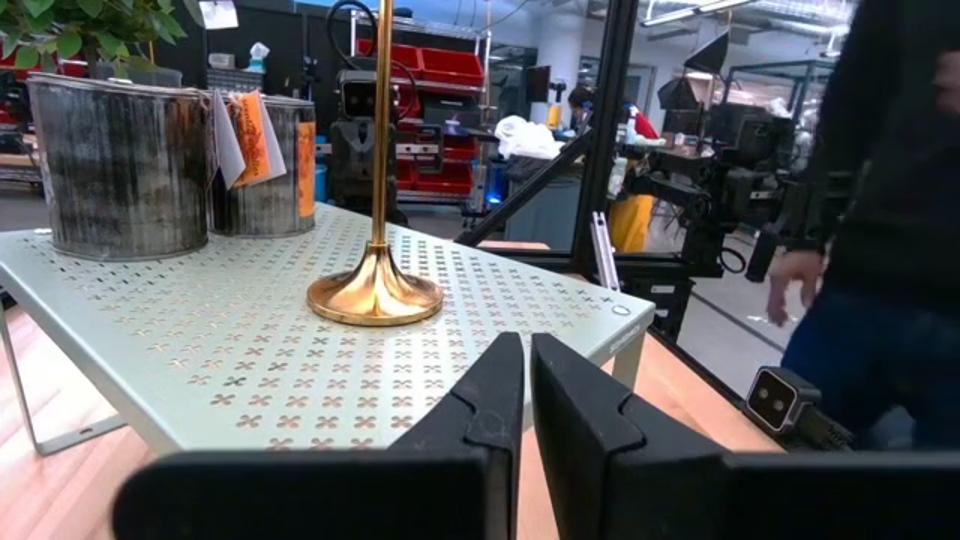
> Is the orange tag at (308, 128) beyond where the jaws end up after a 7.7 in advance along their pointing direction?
yep
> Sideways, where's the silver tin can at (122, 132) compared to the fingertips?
left 7.8 in
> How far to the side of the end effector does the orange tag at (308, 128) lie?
left 5.3 in
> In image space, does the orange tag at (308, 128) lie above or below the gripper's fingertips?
above
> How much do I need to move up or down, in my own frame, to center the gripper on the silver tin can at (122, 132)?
up 1.6 in
